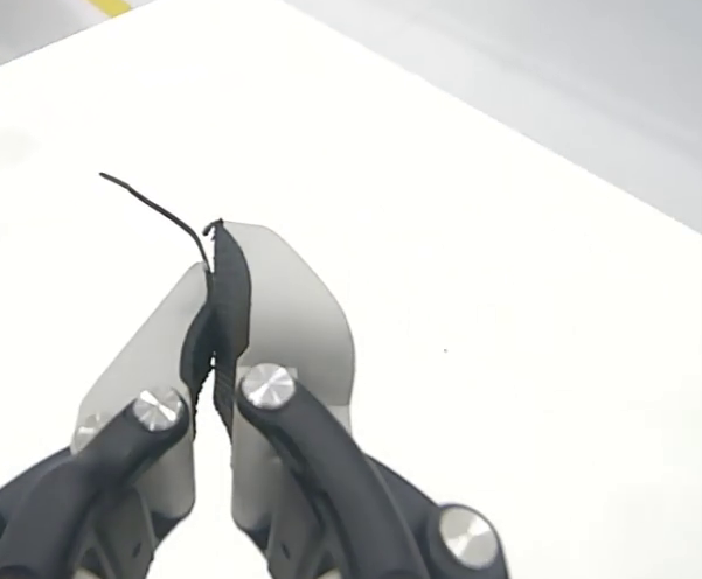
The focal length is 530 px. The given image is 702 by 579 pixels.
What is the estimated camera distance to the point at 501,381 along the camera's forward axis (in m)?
0.383

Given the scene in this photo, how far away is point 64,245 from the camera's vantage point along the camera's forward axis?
407 mm

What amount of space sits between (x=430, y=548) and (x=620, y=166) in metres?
1.451

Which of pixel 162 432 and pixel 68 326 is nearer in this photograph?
pixel 162 432

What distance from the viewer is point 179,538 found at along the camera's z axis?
308 millimetres

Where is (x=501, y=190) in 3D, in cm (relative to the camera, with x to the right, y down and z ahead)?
(12.3, -8.7, 47.6)

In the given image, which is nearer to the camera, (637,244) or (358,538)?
(358,538)

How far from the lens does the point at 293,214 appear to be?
447mm

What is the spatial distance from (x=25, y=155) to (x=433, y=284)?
398 mm

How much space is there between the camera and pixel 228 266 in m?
0.110

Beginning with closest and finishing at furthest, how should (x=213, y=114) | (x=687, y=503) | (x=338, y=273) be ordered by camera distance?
(x=687, y=503) < (x=338, y=273) < (x=213, y=114)

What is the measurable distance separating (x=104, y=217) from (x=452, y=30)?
4.765 ft

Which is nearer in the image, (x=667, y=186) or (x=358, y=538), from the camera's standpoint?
(x=358, y=538)

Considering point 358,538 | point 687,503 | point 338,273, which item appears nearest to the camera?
point 358,538

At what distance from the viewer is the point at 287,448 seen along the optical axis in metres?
0.081

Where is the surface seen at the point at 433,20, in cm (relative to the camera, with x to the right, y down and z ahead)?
(23.7, -82.3, 160.9)

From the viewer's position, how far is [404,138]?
1.648ft

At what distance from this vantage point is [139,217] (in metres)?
0.430

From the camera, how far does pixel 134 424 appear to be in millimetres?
77

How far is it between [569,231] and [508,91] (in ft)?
3.761

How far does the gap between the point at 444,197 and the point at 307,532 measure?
413 mm

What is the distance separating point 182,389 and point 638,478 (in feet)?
1.123

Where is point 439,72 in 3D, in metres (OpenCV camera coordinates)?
(0.234, -0.613, 1.499)
